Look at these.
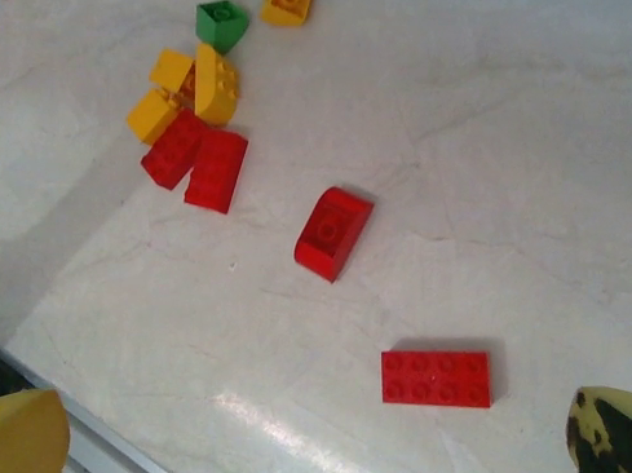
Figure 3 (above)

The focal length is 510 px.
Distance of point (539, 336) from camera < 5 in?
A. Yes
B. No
B

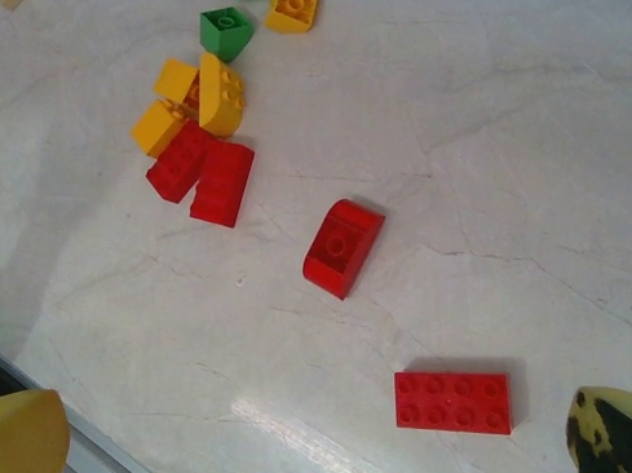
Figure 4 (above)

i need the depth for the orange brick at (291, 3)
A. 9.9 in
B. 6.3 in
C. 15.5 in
C

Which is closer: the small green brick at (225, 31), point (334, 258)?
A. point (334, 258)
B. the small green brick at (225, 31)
A

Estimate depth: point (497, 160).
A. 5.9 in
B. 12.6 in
B

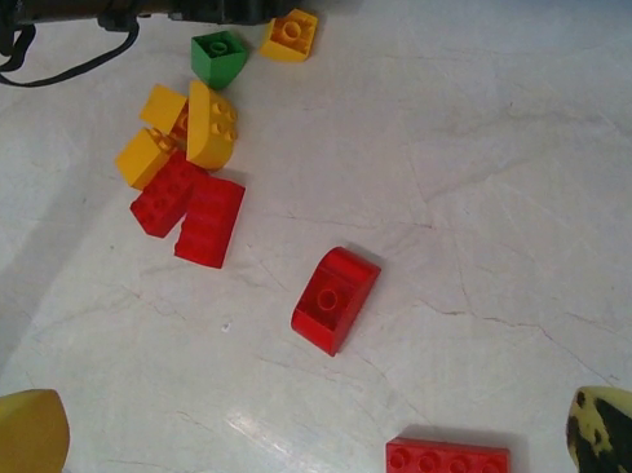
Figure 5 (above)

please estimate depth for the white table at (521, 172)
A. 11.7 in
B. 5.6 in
A

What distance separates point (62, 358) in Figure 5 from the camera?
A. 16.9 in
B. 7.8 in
A

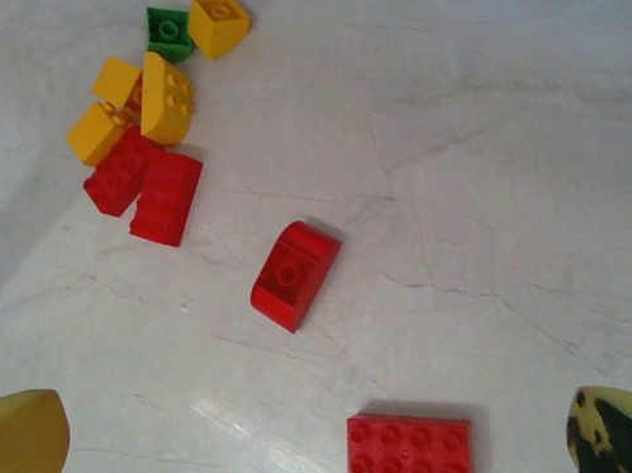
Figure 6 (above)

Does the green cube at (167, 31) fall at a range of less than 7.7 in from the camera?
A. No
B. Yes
A

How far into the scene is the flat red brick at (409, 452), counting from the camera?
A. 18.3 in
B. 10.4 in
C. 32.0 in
B

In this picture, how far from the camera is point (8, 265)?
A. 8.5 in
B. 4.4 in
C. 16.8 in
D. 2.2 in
C

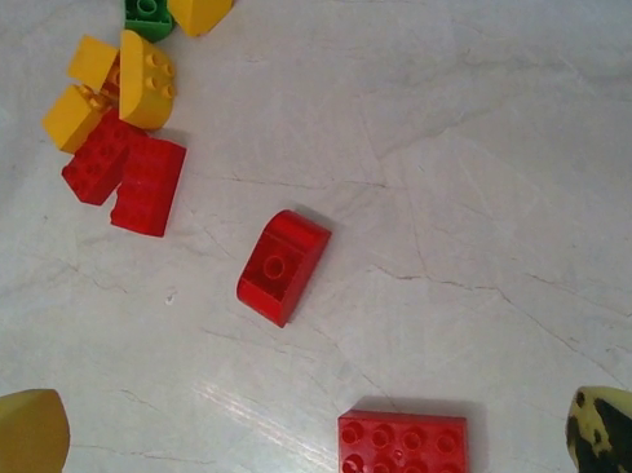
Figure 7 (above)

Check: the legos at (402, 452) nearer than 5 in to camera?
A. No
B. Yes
A

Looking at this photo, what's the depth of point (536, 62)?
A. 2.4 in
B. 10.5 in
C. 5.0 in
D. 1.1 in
B

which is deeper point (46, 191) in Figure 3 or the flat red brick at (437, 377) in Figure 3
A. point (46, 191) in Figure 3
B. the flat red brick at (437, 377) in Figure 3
A

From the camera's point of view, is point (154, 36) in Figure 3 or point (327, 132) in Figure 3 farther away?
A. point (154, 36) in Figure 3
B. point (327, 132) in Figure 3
A

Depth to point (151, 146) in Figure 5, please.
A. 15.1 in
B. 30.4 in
A

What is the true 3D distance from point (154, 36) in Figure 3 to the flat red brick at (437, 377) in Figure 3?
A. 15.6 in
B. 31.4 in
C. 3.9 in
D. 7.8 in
A

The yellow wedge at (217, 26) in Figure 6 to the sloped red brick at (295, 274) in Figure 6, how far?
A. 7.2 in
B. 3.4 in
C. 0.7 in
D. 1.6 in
A

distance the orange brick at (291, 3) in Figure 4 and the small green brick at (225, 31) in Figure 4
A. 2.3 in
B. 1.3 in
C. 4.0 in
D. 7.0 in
A

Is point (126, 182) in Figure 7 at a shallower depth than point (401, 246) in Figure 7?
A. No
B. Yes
A

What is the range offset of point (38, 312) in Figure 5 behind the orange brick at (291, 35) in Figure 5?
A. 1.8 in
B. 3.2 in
B

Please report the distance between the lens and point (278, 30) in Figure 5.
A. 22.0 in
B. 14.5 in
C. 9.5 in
B

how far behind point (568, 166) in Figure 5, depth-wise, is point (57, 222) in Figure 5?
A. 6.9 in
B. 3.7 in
A

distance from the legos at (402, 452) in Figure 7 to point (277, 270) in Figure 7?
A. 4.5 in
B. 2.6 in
A

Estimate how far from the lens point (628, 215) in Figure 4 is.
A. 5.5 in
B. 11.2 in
B

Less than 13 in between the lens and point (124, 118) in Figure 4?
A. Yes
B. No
B

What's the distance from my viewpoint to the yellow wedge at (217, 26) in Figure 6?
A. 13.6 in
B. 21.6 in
A

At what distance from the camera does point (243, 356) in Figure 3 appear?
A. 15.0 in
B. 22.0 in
A

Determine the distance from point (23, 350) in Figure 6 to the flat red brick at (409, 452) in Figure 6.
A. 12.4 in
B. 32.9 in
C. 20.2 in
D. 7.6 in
A

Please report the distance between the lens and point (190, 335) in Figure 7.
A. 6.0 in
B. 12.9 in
B

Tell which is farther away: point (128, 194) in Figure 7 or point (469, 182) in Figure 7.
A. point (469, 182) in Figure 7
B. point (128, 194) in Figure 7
B

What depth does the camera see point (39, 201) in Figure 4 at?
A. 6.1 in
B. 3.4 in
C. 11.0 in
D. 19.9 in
D

